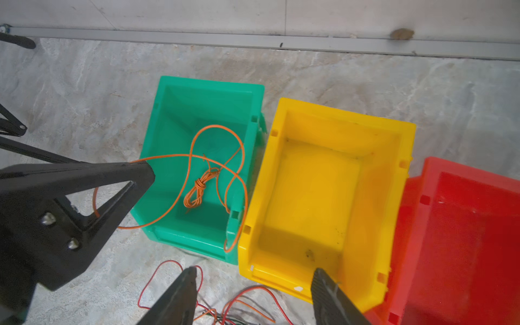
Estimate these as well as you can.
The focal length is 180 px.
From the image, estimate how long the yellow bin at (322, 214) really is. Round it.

In the real world, the longest dimension of the yellow bin at (322, 214) is about 18 cm.

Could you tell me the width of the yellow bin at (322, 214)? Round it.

The true width of the yellow bin at (322, 214) is 12 cm.

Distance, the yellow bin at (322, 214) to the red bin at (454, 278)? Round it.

The red bin at (454, 278) lies at a distance from the yellow bin at (322, 214) of about 15 cm.

